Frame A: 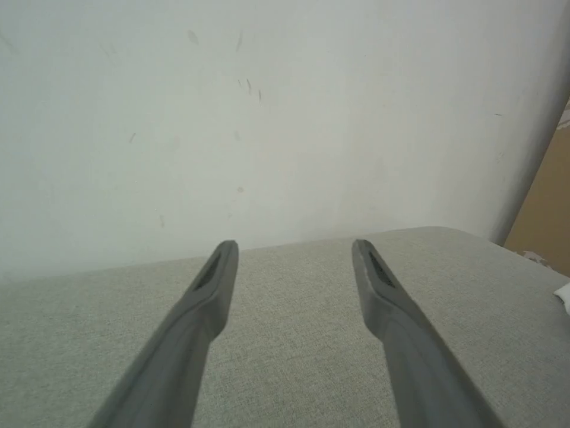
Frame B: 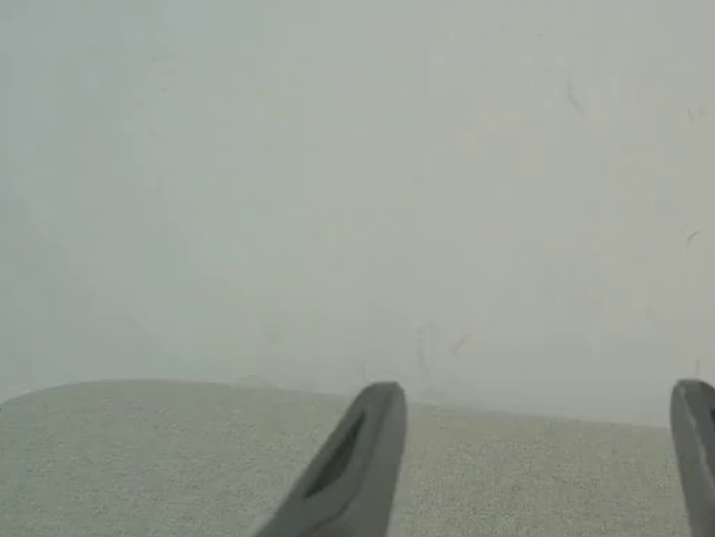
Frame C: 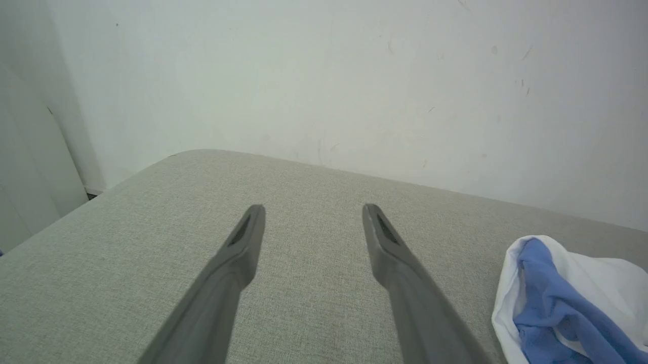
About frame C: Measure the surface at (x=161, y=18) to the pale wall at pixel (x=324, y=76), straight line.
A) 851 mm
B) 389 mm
B)

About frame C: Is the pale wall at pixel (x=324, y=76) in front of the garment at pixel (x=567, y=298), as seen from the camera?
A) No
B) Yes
A)

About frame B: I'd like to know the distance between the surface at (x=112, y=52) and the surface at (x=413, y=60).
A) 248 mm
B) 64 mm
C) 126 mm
A)

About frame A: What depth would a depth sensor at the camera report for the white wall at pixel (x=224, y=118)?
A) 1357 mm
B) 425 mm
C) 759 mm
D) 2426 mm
B)

